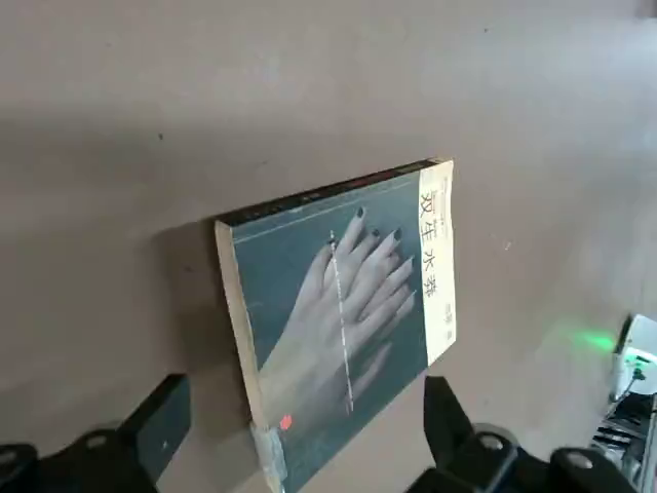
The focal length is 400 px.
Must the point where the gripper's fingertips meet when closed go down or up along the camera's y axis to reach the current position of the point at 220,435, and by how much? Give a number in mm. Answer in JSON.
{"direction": "down", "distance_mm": 57}

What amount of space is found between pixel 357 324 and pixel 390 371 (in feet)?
0.199

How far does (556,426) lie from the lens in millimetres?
730

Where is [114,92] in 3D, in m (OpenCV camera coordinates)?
(-0.090, -0.066, 0.165)

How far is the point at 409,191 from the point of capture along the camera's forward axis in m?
0.279

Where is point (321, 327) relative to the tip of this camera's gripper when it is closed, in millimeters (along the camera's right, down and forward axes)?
(3, -7, 74)

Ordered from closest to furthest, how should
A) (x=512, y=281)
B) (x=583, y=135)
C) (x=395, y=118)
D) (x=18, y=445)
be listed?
(x=18, y=445) → (x=395, y=118) → (x=512, y=281) → (x=583, y=135)

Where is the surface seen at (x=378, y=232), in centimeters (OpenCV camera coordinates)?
(3.1, -1.3, 26.1)

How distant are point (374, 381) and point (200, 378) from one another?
4.73 inches

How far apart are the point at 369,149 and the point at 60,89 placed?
17.9cm

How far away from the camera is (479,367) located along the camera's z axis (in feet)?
1.492

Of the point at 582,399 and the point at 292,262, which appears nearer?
the point at 292,262

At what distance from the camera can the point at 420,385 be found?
37.3 centimetres

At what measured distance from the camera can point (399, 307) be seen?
29.2 cm

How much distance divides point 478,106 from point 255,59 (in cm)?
23.3

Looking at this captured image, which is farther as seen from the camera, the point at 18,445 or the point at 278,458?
the point at 278,458

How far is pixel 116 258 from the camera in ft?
0.579

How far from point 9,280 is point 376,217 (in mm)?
188

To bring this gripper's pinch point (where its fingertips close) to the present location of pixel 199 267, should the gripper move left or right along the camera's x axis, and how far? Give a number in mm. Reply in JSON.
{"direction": "left", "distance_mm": 59}

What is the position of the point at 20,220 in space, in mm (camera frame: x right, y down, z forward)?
(-119, -12, 151)

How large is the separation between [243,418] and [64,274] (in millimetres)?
133

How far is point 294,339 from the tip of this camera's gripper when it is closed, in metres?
0.059

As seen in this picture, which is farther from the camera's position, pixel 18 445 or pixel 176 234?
pixel 176 234

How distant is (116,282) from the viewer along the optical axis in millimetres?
178

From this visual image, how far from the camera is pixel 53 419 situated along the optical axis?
170 mm

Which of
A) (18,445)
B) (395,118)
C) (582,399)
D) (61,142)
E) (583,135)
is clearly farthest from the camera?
(582,399)

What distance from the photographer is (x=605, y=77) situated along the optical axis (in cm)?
57.6
